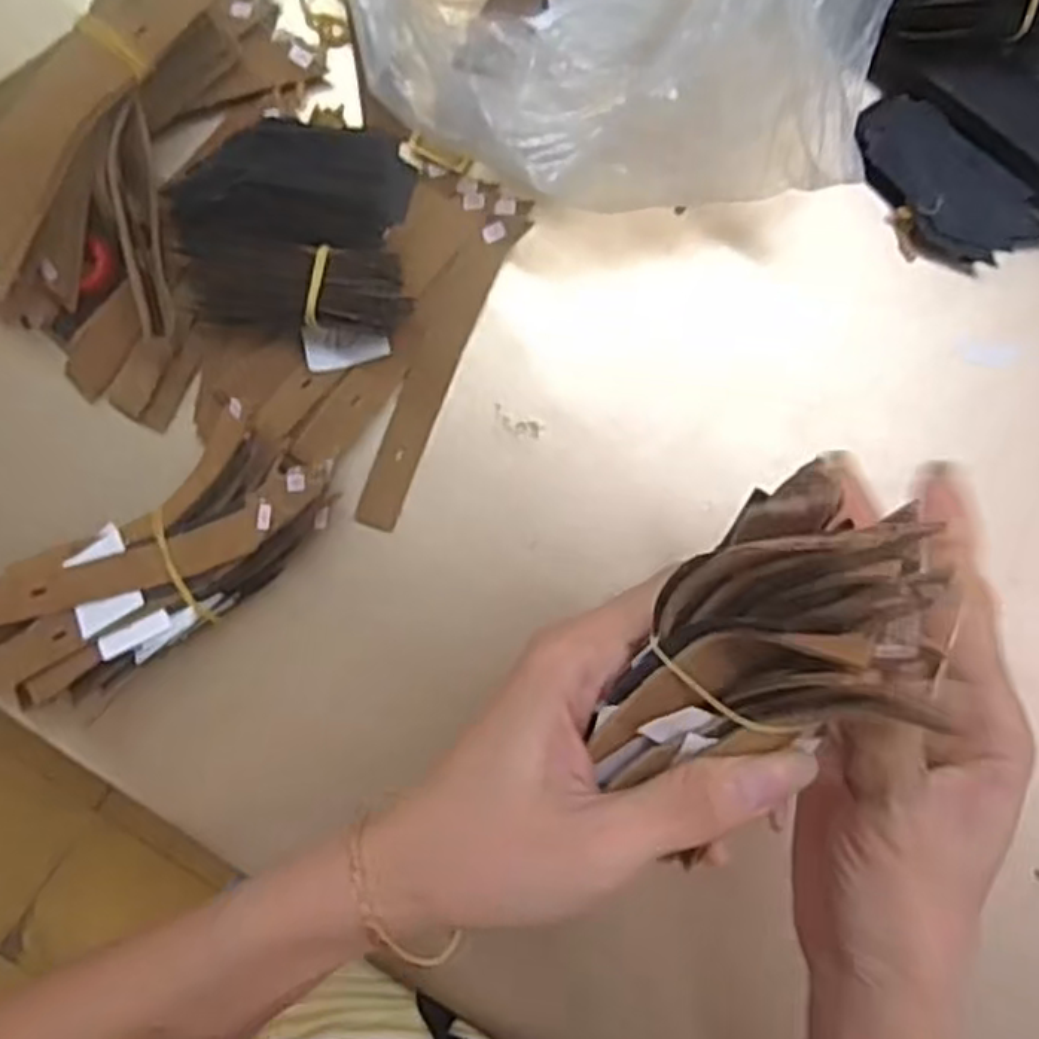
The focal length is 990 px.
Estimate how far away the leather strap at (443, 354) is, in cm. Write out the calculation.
Edge pixels: (500, 221), (362, 524)
True size ≈ 12.8 cm
Size in the image = √((500 - 362)² + (524 - 221)²) = 333 px
Depth = focal length × true size / size in the image = 990 × 12.8 / 333 = 38.1 cm
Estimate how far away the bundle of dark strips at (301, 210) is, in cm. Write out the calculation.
Edge pixels: (164, 196), (412, 196)
True size ≈ 8.9 cm
Size in the image = 412 - 164 = 248 px
Depth = focal length × true size / size in the image = 990 × 8.9 / 248 = 35.5 cm
